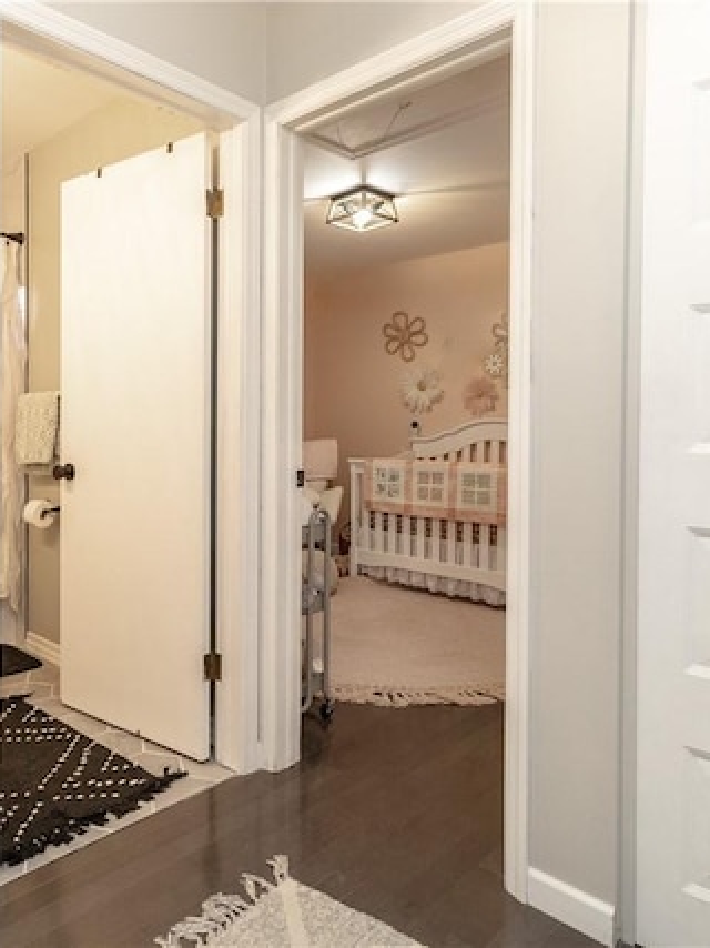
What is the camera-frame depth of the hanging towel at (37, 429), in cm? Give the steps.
Edge pixels: (38, 392), (36, 466)
Physical size across the view ≈ 32.8 cm
Size in pixels = √((38 - 36)² + (466 - 392)²) = 74 px
Focal length ≈ 740 px
Depth = focal length · physical size / size in pixels = 740 · 32.8 / 74 = 328.0 cm
